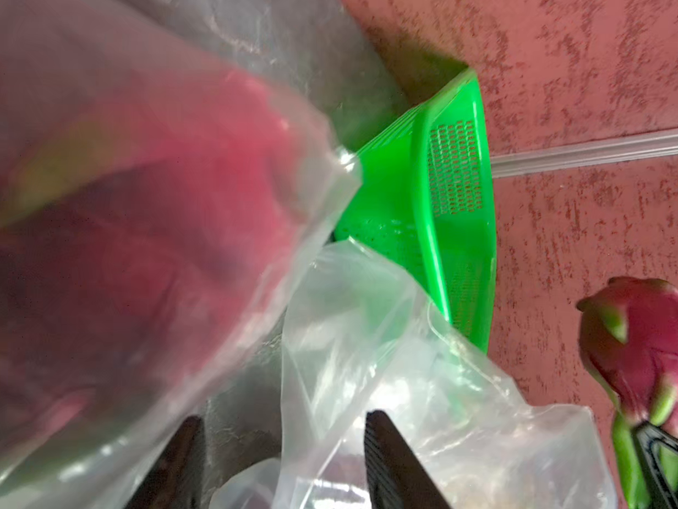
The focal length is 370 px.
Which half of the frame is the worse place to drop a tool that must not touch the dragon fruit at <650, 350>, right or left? right
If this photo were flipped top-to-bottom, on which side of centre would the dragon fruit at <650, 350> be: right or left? right
